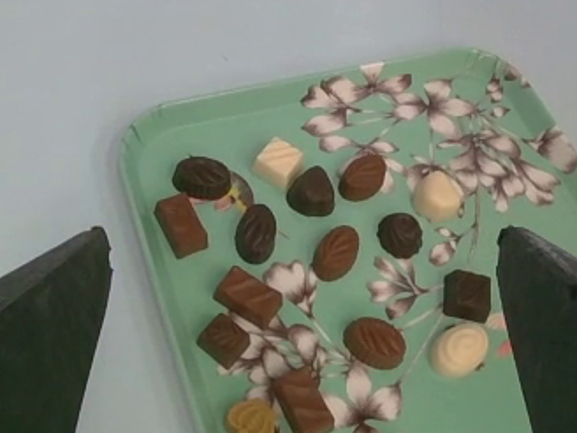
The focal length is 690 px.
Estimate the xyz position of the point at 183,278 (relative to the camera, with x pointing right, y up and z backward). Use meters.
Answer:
(-0.060, -0.035, -0.400)

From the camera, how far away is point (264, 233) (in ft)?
1.353

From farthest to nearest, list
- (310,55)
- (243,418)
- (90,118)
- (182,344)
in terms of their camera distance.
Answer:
(310,55)
(90,118)
(182,344)
(243,418)

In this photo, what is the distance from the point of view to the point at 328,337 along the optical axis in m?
0.397

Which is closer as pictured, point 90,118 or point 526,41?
point 90,118

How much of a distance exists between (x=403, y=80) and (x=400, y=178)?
89 mm

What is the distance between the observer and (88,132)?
1.447 feet

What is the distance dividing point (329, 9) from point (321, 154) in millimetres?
146

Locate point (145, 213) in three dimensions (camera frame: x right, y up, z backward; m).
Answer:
(-0.085, 0.002, -0.415)

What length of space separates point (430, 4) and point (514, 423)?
1.121 ft

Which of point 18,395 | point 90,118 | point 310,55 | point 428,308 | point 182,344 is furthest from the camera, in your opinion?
point 310,55

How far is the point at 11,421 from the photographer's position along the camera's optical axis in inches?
4.12

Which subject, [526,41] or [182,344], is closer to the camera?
[182,344]

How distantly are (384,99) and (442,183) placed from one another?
86 mm

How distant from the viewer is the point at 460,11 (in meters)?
0.566

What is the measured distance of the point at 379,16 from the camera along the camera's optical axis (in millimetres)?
545

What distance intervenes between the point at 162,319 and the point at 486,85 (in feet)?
0.995

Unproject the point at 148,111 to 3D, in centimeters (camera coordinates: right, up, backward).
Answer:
(-8.9, 6.7, -43.6)

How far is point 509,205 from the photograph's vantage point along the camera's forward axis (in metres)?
0.466

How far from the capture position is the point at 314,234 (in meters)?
0.428

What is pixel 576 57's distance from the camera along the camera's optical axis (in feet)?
1.847

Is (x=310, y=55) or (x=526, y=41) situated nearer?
(x=310, y=55)

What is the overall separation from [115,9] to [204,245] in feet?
0.685
